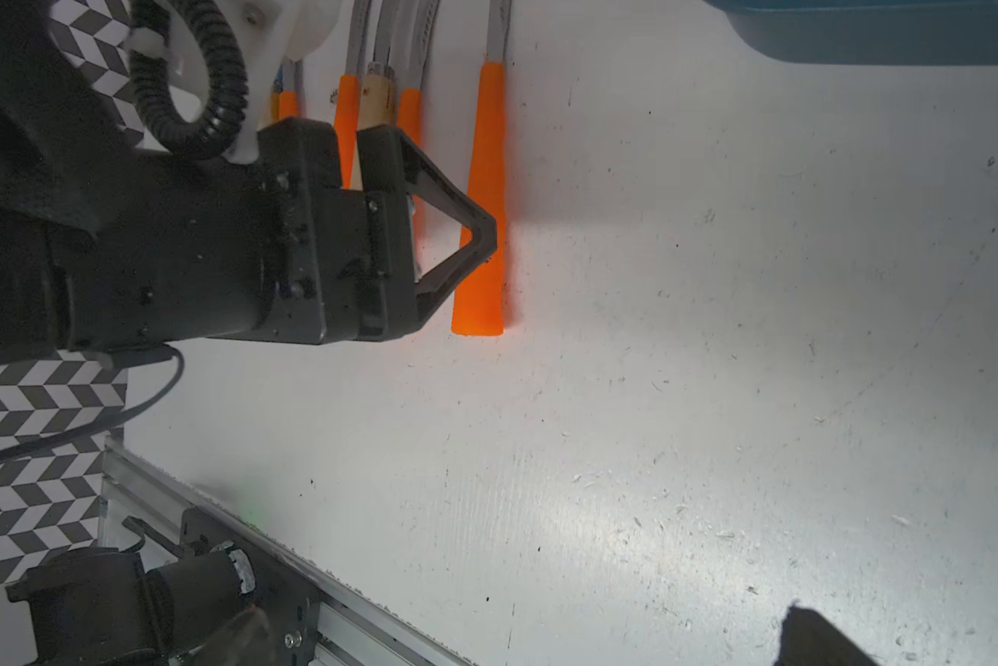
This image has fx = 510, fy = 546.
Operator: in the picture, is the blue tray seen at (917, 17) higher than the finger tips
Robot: yes
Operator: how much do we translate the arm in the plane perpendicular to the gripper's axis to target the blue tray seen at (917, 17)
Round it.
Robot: right 11 cm, up 10 cm
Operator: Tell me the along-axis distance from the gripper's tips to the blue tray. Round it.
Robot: 10 cm
